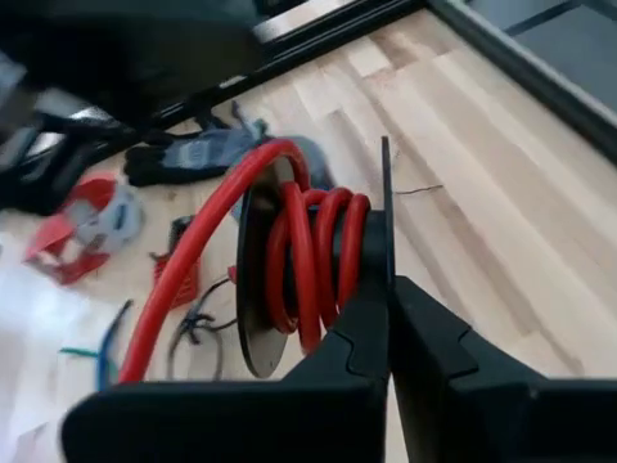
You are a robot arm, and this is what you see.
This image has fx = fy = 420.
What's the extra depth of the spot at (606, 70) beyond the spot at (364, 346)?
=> 136.4 centimetres farther.
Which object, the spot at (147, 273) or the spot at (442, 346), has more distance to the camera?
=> The spot at (147, 273) sits farther back.
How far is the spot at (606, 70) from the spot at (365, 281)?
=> Roughly 182.4 centimetres.
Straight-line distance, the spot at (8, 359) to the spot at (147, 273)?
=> My estimate is 17.5 centimetres.
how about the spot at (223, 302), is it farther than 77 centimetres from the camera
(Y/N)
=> N
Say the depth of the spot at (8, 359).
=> 48.3 centimetres from the camera.
